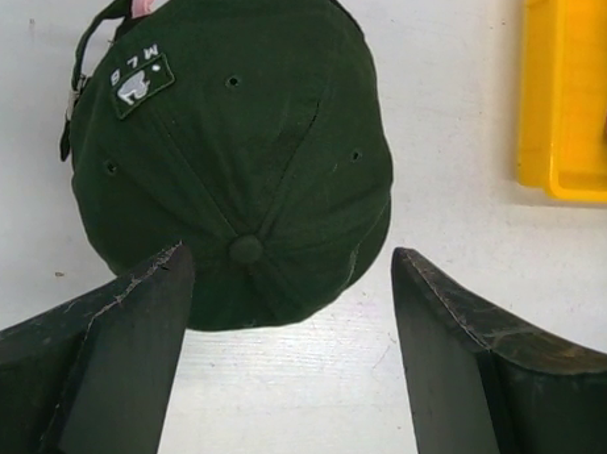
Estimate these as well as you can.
the depth move for the yellow tray at (556, 65) to reach the green cap at (241, 132), relative to the camera, is closer
As seen in the photo, from the green cap at (241, 132) the gripper is off to the right.
Left/right direction to push the yellow tray at (556, 65) to the green cap at (241, 132): left.
